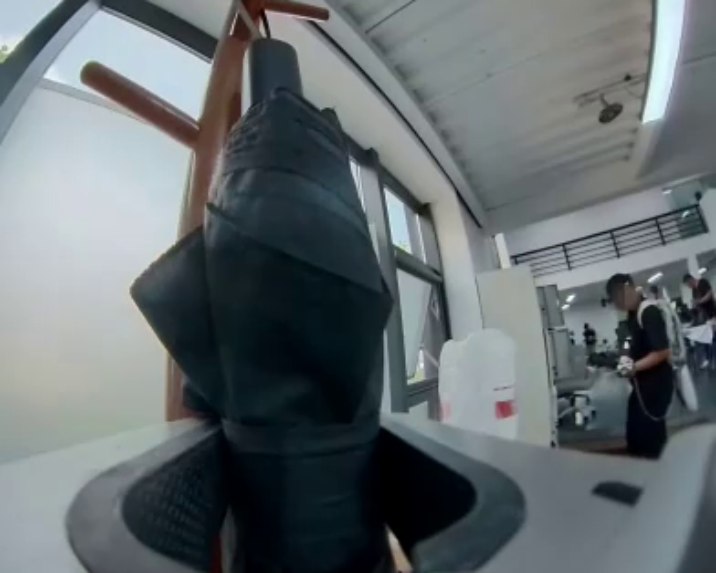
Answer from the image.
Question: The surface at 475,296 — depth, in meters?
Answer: 2.05 metres

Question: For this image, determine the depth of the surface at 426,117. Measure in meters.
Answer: 1.64 metres

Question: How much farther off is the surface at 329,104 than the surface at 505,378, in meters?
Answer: 0.47 metres

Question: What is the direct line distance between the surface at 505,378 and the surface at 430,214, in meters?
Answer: 1.78 metres

